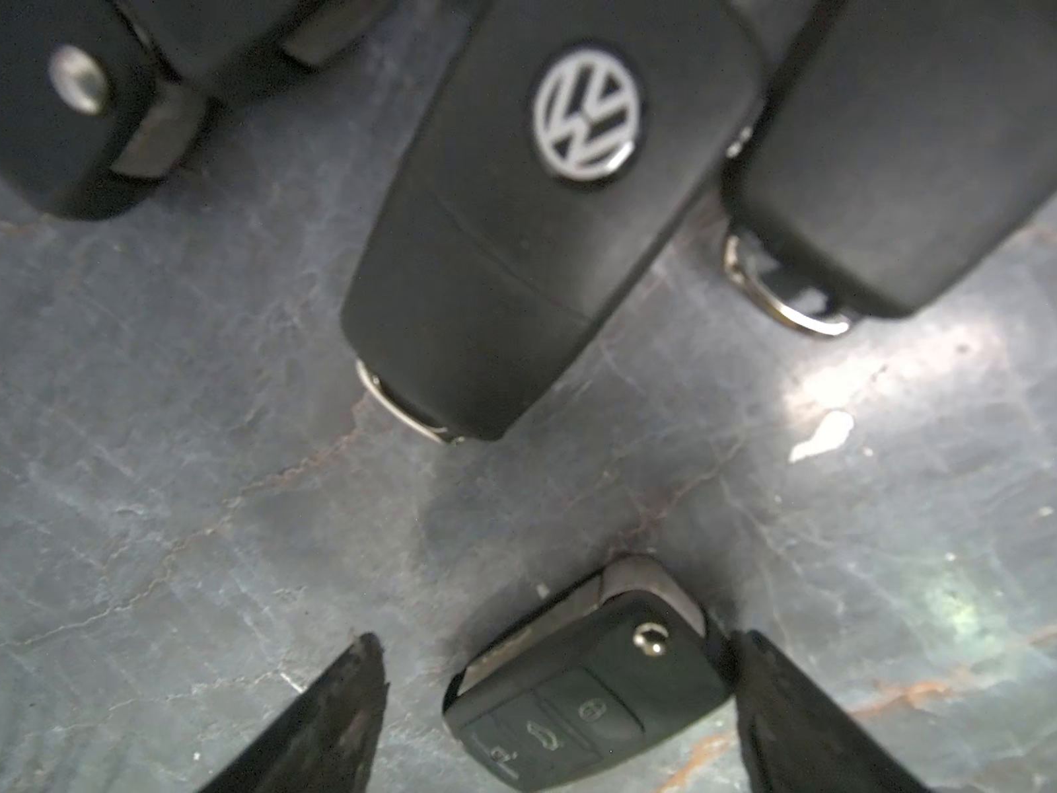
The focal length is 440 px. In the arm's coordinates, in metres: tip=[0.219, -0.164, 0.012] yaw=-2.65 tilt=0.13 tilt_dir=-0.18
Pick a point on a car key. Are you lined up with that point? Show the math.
Car key: pixel (587, 693)
Going straight down, the gripper lands at: (557, 652)
Error right in the image ≈ 0.007 m
Error up in the image ≈ 0.000 m
Image right, in the arm's axes = (cos(yaw), sin(yaw)) = (cos(-2.65), sin(-2.65)) = (-0.882, -0.472)
Image up, in the arm's axes = (-sin(yaw), cos(yaw)) = (0.472, -0.882)
Move = error right · image right + error up · image up = 0.007 · (-0.882, -0.472) + 0.000 · (0.472, -0.882) = (-0.006, -0.003) m
Target = tip + move = (0.219, -0.164) + (-0.006, -0.003) = (0.213, -0.167) m
Length of the move = √((-0.006)² + (-0.003)²) = 0.007 m
Lined up (within 0.02 m)? 0.007 < 0.02, so yes
